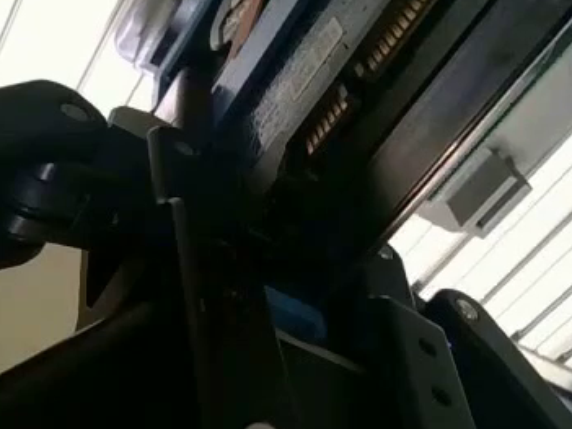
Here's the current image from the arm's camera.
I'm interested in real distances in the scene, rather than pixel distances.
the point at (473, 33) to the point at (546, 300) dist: 13.3 in
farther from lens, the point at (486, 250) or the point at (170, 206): the point at (486, 250)
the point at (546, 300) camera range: 15.6 in
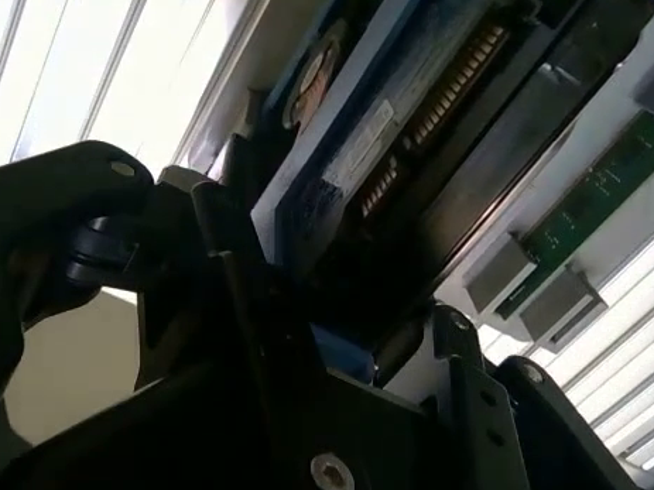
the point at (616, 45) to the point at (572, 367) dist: 11.5 in
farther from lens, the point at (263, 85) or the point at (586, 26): the point at (263, 85)
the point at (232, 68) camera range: 8.7 in
